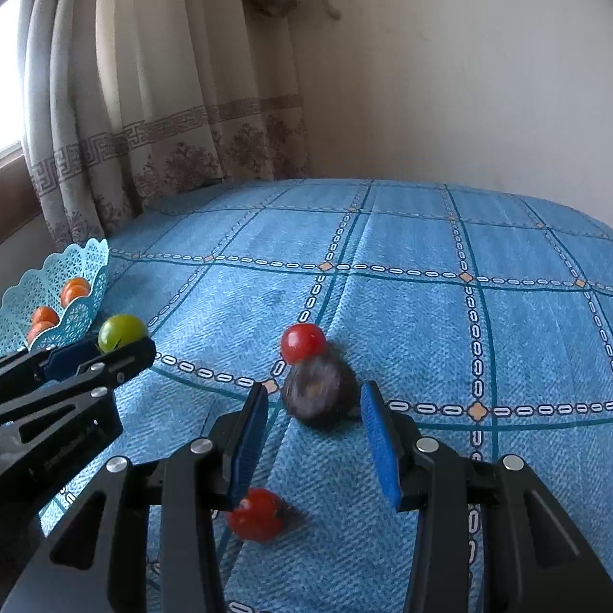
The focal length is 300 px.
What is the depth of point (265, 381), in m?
0.180
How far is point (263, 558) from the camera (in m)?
0.101
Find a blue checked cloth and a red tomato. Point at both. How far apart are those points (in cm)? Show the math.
Blue checked cloth: pixel (501, 319), depth: about 19.1 cm
Red tomato: pixel (302, 341), depth: about 17.6 cm
Gap across the image: about 14.9 cm
Depth gap = 19.1 - 17.6 = 1.5 cm
Total distance = sqrt(gap across the image^2 + depth gap^2) = sqrt(14.9^2 + 1.5^2) = 15.0 cm
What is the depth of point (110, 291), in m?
0.279
